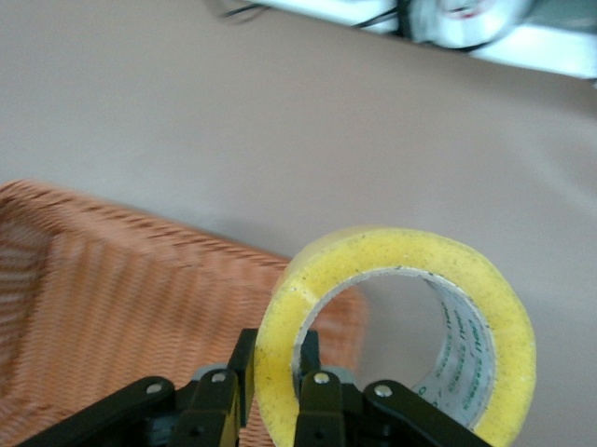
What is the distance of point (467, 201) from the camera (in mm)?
382

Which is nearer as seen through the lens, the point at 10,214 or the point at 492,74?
the point at 10,214

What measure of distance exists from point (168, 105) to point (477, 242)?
35.8 cm

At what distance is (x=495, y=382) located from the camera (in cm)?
13.8

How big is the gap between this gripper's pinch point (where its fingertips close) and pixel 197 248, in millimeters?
181

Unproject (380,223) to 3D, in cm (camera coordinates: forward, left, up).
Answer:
(37.8, -8.2, 0.5)

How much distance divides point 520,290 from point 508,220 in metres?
0.074

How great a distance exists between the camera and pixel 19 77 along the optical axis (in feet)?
1.255

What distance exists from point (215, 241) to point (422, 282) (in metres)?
0.214

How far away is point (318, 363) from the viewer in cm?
13.4

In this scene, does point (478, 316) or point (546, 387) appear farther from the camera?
point (546, 387)

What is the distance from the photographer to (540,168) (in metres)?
0.386

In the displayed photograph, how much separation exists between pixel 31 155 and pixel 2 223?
9.1 cm

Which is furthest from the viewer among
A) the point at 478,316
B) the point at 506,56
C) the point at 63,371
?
the point at 506,56

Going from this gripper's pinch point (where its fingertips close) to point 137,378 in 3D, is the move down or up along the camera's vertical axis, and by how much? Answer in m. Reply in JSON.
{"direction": "down", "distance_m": 0.090}

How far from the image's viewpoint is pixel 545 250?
0.380 metres

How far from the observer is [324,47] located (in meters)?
0.390

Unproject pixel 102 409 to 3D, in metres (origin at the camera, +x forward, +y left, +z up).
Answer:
(0.102, 0.057, -0.052)

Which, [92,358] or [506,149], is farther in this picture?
[506,149]

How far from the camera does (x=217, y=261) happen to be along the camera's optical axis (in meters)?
0.335

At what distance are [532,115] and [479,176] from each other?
90 mm

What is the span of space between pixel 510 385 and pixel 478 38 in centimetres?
37.0

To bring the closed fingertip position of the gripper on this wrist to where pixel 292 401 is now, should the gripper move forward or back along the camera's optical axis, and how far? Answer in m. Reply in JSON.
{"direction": "back", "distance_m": 0.026}

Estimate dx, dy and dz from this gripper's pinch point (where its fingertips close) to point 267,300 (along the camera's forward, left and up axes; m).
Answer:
(0.200, 0.024, -0.011)

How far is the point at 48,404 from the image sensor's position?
0.357 meters

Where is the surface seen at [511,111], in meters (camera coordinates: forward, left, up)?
(0.389, -0.228, 0.126)

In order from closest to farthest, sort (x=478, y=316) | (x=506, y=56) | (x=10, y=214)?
(x=478, y=316)
(x=10, y=214)
(x=506, y=56)
